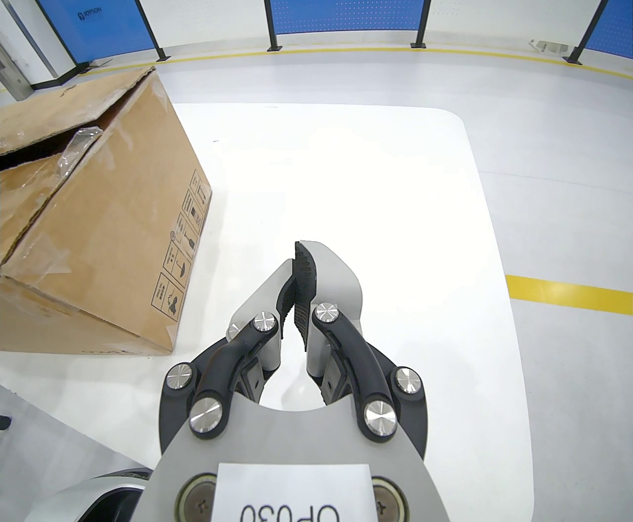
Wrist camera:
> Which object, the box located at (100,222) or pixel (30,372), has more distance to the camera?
pixel (30,372)
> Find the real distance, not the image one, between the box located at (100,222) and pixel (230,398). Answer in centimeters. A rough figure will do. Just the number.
16
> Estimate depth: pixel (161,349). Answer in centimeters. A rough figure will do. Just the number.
22
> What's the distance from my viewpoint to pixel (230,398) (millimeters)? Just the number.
63
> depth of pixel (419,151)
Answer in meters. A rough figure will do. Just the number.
0.36
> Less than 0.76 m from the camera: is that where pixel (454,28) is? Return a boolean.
False
